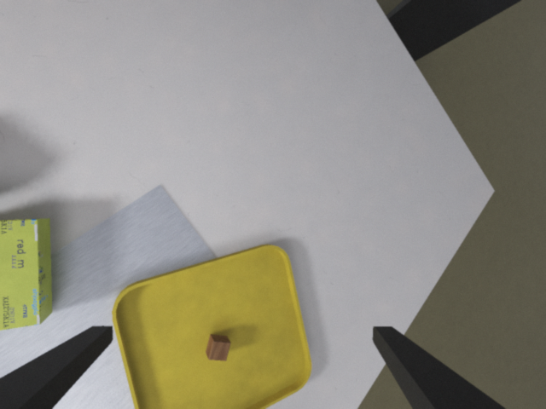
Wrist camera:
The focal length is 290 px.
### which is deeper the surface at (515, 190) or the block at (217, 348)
I think the surface at (515, 190).

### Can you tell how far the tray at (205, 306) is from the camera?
39.9 cm from the camera.

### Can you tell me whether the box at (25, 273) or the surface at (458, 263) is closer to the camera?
the box at (25, 273)

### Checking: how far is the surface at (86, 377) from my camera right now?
The surface at (86, 377) sits about 34.6 cm away.

